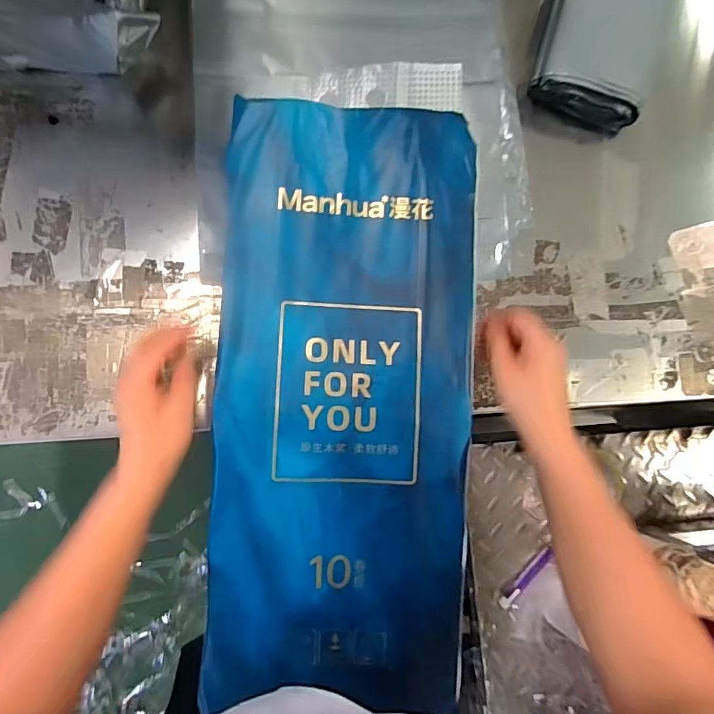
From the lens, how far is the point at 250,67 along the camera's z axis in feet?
1.598

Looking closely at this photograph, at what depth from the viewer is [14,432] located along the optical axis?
0.449 metres

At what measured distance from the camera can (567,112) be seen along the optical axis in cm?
55.8

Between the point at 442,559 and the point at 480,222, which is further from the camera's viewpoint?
the point at 480,222

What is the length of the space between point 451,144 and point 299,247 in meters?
0.168

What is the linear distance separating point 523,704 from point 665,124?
1.617m

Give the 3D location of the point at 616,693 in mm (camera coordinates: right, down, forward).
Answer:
(185, 240, 393)

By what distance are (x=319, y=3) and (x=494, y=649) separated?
96.5 centimetres

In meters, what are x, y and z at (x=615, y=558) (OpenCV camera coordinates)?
(0.191, 0.148, 0.396)

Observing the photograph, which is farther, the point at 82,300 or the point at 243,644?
the point at 82,300

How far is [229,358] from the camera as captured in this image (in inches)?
15.08

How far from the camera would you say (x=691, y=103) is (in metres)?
1.398

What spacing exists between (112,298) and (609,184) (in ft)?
1.918

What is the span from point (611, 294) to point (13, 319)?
0.665m

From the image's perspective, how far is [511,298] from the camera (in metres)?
0.556

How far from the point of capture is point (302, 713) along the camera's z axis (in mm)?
310

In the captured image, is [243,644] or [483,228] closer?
[243,644]

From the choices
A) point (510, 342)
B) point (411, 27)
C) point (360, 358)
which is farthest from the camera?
point (411, 27)

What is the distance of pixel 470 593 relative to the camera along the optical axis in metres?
0.851

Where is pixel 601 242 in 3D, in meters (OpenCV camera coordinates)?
(0.281, -0.138, 0.571)

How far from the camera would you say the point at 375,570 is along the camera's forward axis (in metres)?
0.427

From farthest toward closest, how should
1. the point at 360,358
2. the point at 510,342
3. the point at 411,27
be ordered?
the point at 411,27, the point at 510,342, the point at 360,358

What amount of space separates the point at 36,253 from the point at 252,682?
1.500 ft
